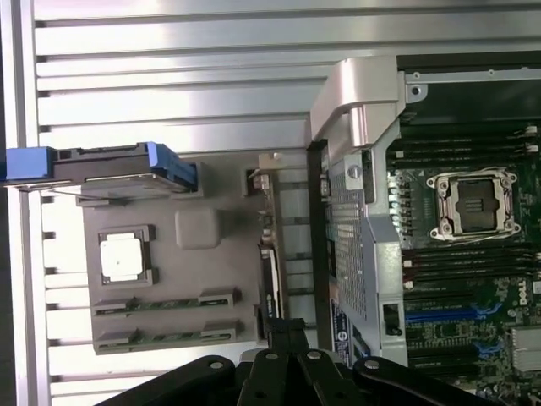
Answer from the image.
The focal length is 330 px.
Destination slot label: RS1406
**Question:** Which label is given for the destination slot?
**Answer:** The destination slot is labelled RS1406.

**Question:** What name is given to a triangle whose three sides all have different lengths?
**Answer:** It is called a scalene triangle.

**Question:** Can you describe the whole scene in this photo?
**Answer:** A black gripper reaches in from the bottom over a ridged, silvery metal surface. On the left is a grey tray holding computer parts, including a black part with blue ends, a square chip-like piece and two long thin modules. On the right is an open metal computer case with a green circuit board inside.

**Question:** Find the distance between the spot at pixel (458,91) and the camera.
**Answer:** 9.3 in

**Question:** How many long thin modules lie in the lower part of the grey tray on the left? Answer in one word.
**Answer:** Two

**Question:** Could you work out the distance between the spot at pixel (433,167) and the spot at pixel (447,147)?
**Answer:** 1.1 in

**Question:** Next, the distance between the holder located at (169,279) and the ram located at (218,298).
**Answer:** 2.4 in

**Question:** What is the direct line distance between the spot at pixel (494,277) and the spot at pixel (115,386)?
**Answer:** 17.3 in

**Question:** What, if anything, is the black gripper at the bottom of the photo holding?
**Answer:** The gripper does not appear to be holding anything.

